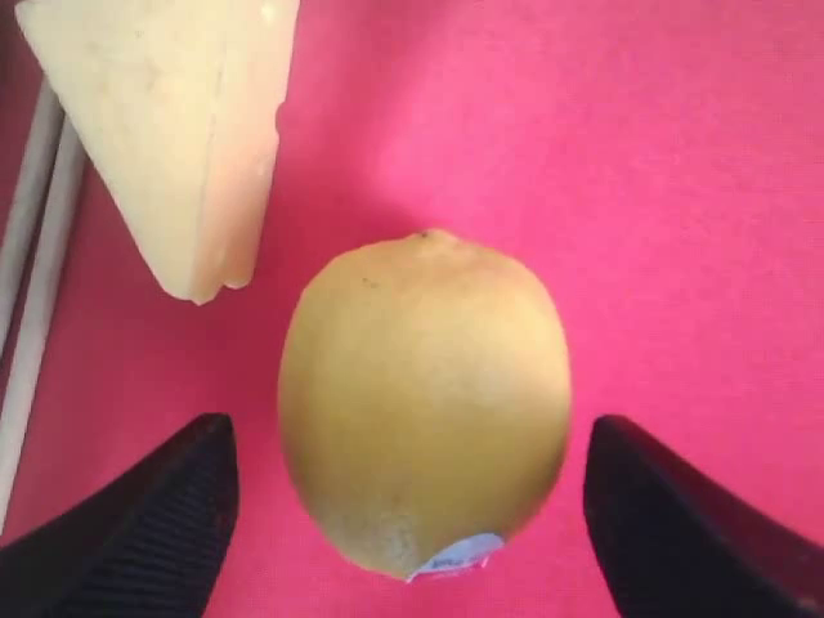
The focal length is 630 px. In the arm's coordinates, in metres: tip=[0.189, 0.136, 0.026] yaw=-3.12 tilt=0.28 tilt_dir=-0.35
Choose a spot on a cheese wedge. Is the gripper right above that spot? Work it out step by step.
Cheese wedge: pixel (170, 86)
Spot straight below the gripper: (406, 452)
Offset right in the image ≈ -0.053 m
Offset up in the image ≈ 0.065 m
Image right, in the arm's axes = (cos(yaw), sin(yaw)) = (cos(-3.12), sin(-3.12)) = (-1.000, -0.022)
Image up, in the arm's axes = (-sin(yaw), cos(yaw)) = (0.022, -1.000)
Move = offset right × image right + offset up × image up = -0.053 × (-1.000, -0.022) + 0.065 × (0.022, -1.000) = (0.054, -0.064) m
New position = tip + move = (0.189, 0.136) + (0.054, -0.064) = (0.243, 0.072) m
Distance to move = √(0.054² + (-0.064)²) = 0.084 m
Lined up (within 0.02 m)? 0.084 ≥ 0.02, so no
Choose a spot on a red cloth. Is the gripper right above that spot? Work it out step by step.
Red cloth: pixel (627, 144)
Spot straight below the gripper: (406, 452)
Offset right in the image ≈ 0.036 m
Offset up in the image ≈ 0.056 m
Image right, in the arm's axes = (cos(yaw), sin(yaw)) = (cos(-3.12), sin(-3.12)) = (-1.000, -0.022)
Image up, in the arm's axes = (-sin(yaw), cos(yaw)) = (0.022, -1.000)
Move = offset right × image right + offset up × image up = 0.036 × (-1.000, -0.022) + 0.056 × (0.022, -1.000) = (-0.035, -0.057) m
New position = tip + move = (0.189, 0.136) + (-0.035, -0.057) = (0.154, 0.079) m
Distance to move = √((-0.035)² + (-0.057)²) = 0.067 m
Lined up (within 0.02 m)? 0.067 ≥ 0.02, so no
